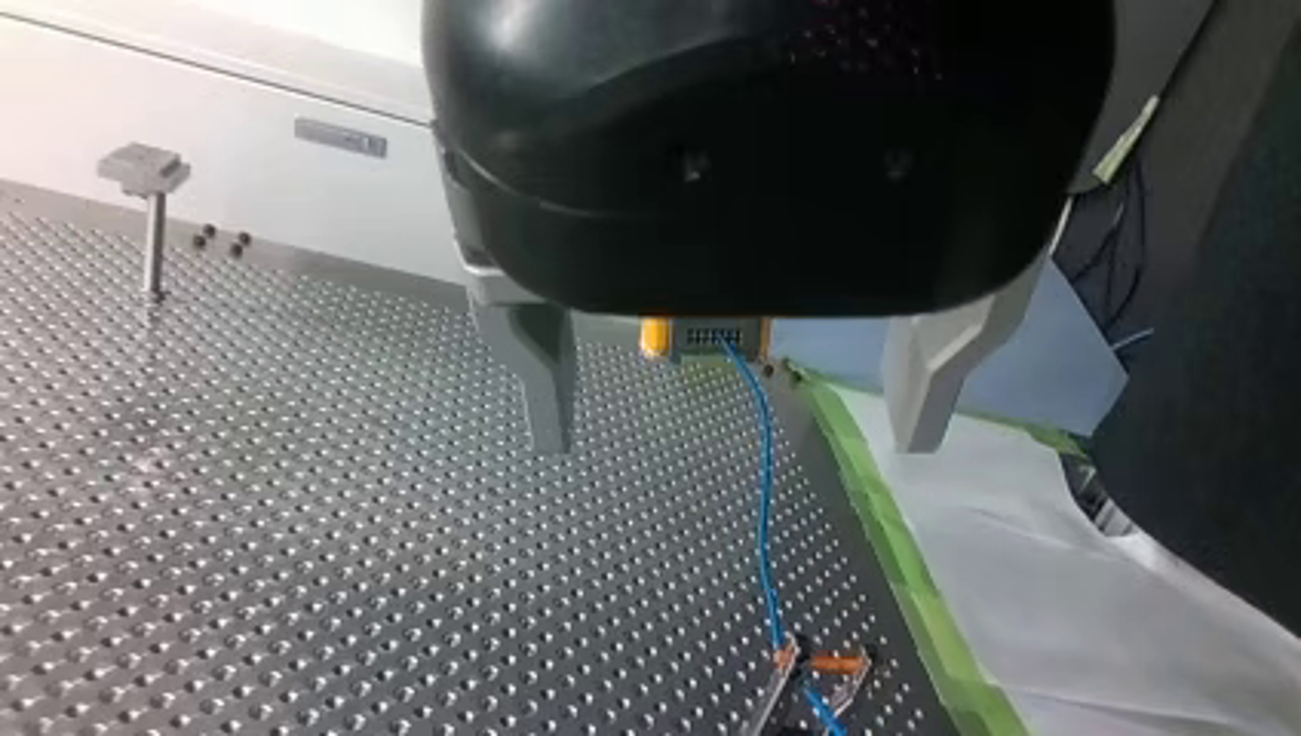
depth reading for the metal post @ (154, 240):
26.5 in
